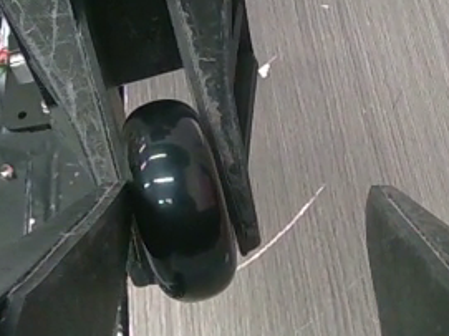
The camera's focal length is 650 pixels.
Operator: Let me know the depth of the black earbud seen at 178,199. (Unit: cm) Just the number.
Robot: 14.1
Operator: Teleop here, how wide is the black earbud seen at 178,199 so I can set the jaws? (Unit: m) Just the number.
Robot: 0.019
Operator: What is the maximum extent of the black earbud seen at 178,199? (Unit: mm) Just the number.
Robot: 48
